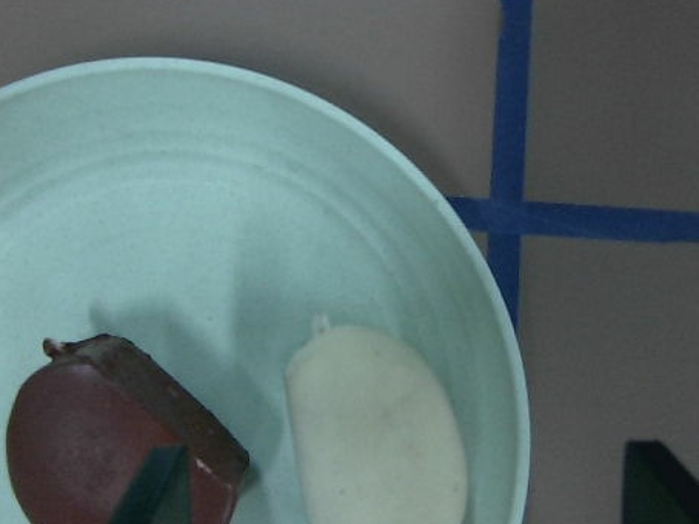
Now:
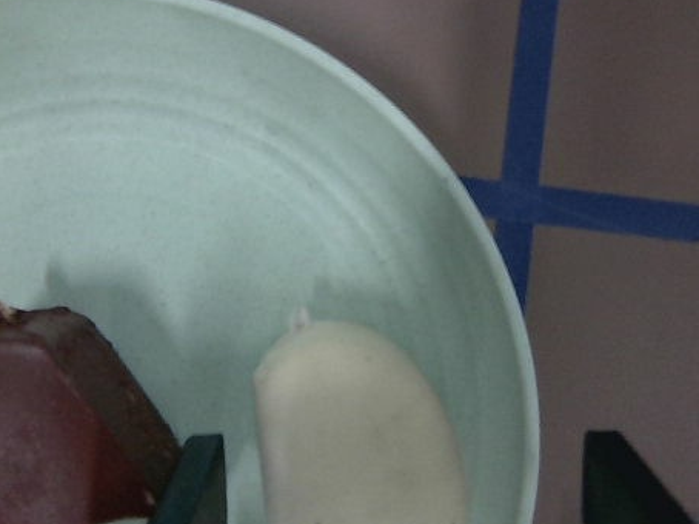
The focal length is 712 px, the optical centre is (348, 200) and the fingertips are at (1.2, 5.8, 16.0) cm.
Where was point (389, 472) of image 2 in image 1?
[399, 446]
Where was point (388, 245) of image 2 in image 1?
[395, 259]
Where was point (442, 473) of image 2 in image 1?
[444, 446]
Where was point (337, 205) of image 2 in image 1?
[350, 228]
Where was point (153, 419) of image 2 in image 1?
[196, 409]
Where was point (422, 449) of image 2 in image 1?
[428, 426]
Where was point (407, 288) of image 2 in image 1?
[413, 295]
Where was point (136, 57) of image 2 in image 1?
[178, 116]
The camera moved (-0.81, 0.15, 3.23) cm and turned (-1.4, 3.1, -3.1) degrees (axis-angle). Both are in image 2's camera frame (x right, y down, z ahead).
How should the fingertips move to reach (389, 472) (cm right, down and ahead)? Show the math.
In image 1: (399, 446)
Lens distortion: small
With the camera's turn undone = (399, 446) rotated by (1.4, -3.1, 3.1) degrees = (347, 428)
Shift in y = 428 - 472 = -44 px
Pixels from centre = 428 - 200 = 228 px
Depth = (focal length * move down - pixels from centre * move ahead) / shift = (712 * 0.15 - 228 * 3.23) / (-44) = (106.8 - 736.44) / (-44) = -629.64 / (-44) = 14.3 cm
Right of the camera = (x - centre x) * depth / focal length = (389 - 348) * 14.3 / 712 = 0.8 cm
Down from the camera = (y - centre y) * depth / focal length = (472 - 200) * 14.3 / 712 = 5.5 cm
Offset = (right, down, depth) - fingertips = (0.8, 5.5, 14.3) - (1.2, 5.8, 16.0) = (-0.4, -0.3, -1.7) cm
If I closed now, would that point be between the fingertips? yes
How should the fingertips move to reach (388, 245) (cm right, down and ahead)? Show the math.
In image 1: (395, 259)
Lens distortion: small
With the camera's turn undone = (395, 259) rotated by (1.4, -3.1, 3.1) degrees = (354, 243)
Shift in x = 354 - 388 = -34 px
Pixels from centre = 354 - 348 = 6 px
Depth = (focal length * move right - pixels from centre * move ahead) / shift = (712 * (-0.81) - 6 * 3.23) / (-34) = (-576.72 - 19.38) / (-34) = -596.1 / (-34) = 17.5 cm
Right of the camera = (x - centre x) * depth / focal length = (388 - 348) * 17.5 / 712 = 1.0 cm
Down from the camera = (y - centre y) * depth / focal length = (245 - 200) * 17.5 / 712 = 1.1 cm
Offset = (right, down, depth) - fingertips = (1.0, 1.1, 17.5) - (1.2, 5.8, 16.0) = (-0.2, -4.7, 1.5) cm
If I closed now, would that point be between the fingertips? no
